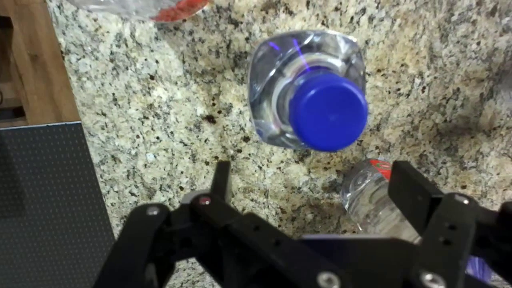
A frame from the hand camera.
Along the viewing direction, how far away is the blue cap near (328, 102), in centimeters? 10.7 cm
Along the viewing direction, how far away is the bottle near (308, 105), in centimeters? 10.7 cm
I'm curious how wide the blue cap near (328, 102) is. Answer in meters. 0.029 m
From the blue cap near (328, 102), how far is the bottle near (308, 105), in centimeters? 0.7 cm
